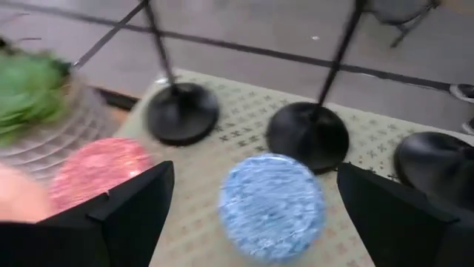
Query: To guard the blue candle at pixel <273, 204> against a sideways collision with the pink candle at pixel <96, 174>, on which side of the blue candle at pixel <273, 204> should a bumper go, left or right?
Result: left
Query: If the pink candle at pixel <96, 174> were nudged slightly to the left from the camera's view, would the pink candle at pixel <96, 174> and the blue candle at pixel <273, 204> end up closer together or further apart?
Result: further apart
